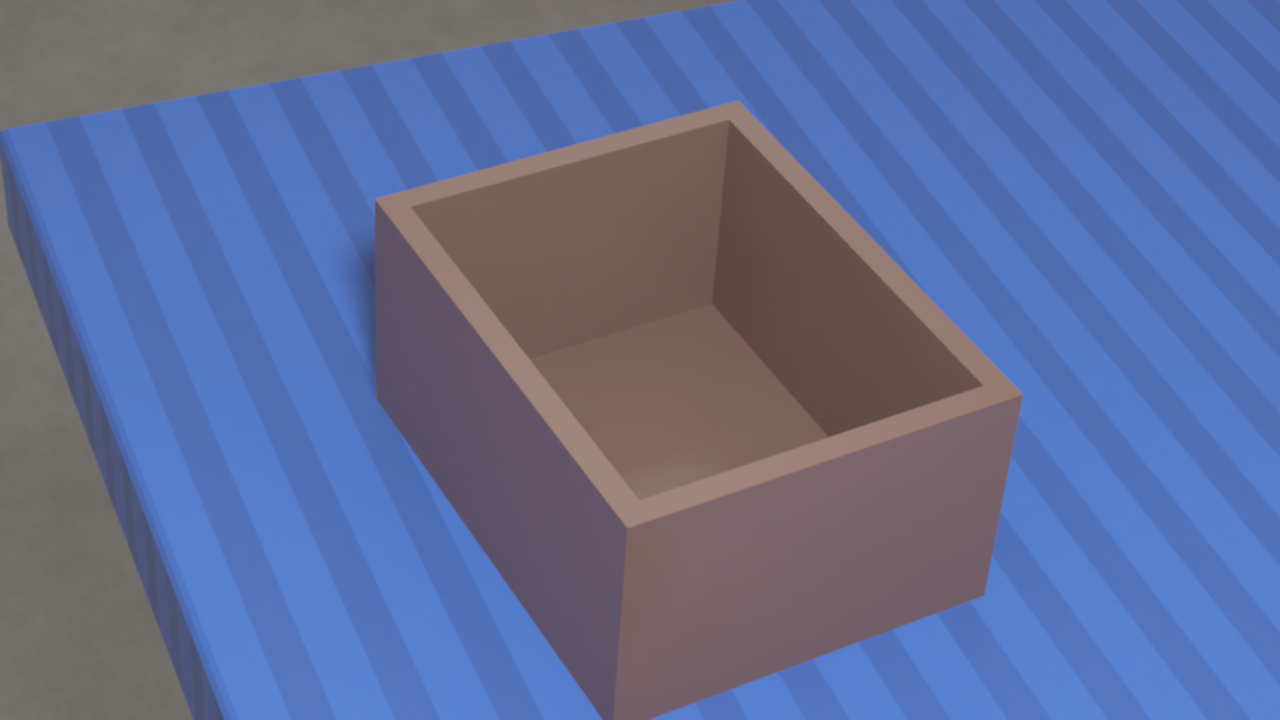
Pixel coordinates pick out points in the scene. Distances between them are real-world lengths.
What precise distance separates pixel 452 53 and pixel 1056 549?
202 millimetres

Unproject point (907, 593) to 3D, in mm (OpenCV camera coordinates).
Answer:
(49, 43, 498)

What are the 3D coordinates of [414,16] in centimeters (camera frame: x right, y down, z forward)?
(-17.7, -27.0, 214.6)

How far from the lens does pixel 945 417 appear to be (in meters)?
0.47

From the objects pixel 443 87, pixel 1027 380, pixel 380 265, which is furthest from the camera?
pixel 443 87

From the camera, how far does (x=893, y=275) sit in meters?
0.50

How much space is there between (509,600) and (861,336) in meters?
0.08

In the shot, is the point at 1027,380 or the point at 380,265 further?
the point at 1027,380

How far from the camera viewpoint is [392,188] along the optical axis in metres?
0.60

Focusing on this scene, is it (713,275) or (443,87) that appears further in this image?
(443,87)

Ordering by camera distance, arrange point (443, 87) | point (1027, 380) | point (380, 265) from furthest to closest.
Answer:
point (443, 87)
point (1027, 380)
point (380, 265)

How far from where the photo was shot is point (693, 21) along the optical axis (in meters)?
0.66

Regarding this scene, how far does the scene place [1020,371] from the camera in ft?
1.84

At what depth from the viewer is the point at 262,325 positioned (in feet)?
1.84

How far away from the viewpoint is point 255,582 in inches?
19.81

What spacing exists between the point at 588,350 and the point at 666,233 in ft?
0.10

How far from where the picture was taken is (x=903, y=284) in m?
0.50

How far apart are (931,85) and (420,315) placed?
18.1 cm

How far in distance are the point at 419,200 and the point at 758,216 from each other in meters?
0.07

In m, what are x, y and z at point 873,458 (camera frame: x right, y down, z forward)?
(0.040, 0.017, 0.469)

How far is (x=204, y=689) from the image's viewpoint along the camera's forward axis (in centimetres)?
49.4
